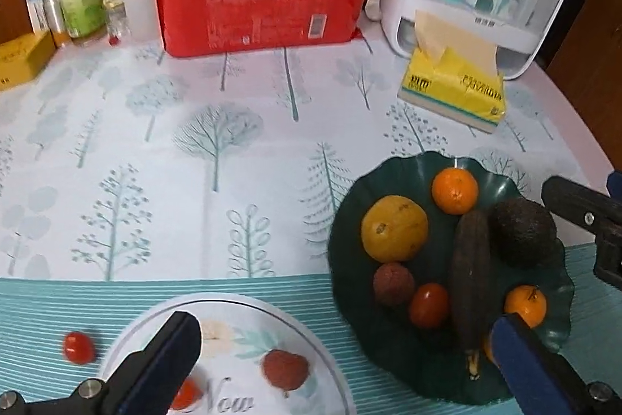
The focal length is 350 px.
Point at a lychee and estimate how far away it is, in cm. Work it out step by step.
Pixel: (393, 284)
Edges: (393, 262), (393, 307)
Size in the image = 307 − 262 = 45 px
Actual size ≈ 3.4 cm
Distance from the camera = focal length × actual size ÷ size in the image = 350 × 3.4 ÷ 45 = 26.4 cm
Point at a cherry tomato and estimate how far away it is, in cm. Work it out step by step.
Pixel: (429, 305)
Edges: (409, 306), (449, 306)
Size in the image = 449 − 409 = 40 px
Actual size ≈ 3.0 cm
Distance from the camera = focal length × actual size ÷ size in the image = 350 × 3.0 ÷ 40 = 26.2 cm
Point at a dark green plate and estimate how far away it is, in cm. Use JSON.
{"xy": [347, 264], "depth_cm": 26.5}
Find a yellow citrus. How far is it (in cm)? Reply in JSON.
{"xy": [394, 228], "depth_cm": 25.6}
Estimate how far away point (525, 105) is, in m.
0.481
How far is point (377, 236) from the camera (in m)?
0.262
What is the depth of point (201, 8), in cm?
34.2
